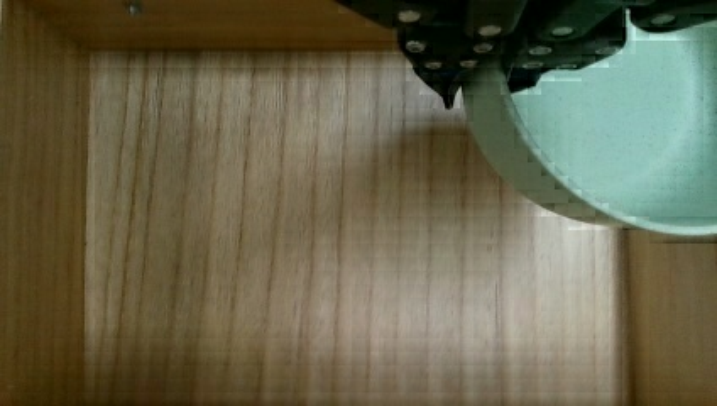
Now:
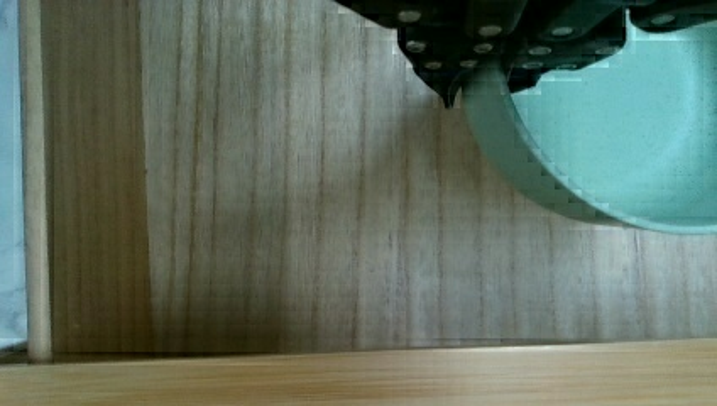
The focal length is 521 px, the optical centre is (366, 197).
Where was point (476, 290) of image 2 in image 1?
[365, 356]
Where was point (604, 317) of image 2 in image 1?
[470, 383]
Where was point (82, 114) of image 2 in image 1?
[27, 207]
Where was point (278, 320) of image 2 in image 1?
[194, 377]
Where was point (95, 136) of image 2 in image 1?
[39, 223]
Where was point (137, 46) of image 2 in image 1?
[85, 134]
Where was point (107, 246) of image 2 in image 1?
[44, 315]
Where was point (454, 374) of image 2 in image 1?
out of view
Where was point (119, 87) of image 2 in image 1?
[64, 175]
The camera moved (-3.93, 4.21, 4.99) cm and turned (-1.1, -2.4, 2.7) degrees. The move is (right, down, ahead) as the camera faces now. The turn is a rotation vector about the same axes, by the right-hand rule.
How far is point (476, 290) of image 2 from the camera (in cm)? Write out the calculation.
In image 1: (365, 356)
Lens distortion: small
Corrected for the turn = (365, 356) rotated by (1.1, 2.4, -2.7) degrees = (394, 345)
Parallax in x = 394 − 476 = -82 px
Pixels from centre = 394 − 366 = 28 px
Depth = (focal length × move right − pixels from centre × move ahead) / parallax = (521 × (-3.93) − 28 × 4.99) / (-82) = (-2047.53 − 139.72) / (-82) = -2187.25 / (-82) = 26.7 cm
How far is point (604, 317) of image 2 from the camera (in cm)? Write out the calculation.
In image 1: (470, 383)
Lens distortion: small
Corrected for the turn = (470, 383) rotated by (1.1, 2.4, -2.7) degrees = (501, 368)
Parallax in x = 501 − 604 = -103 px
Pixels from centre = 501 − 366 = 135 px
Depth = (focal length × move right − pixels from centre × move ahead) / parallax = (521 × (-3.93) − 135 × 4.99) / (-103) = (-2047.53 − 673.65) / (-103) = -2721.18 / (-103) = 26.4 cm
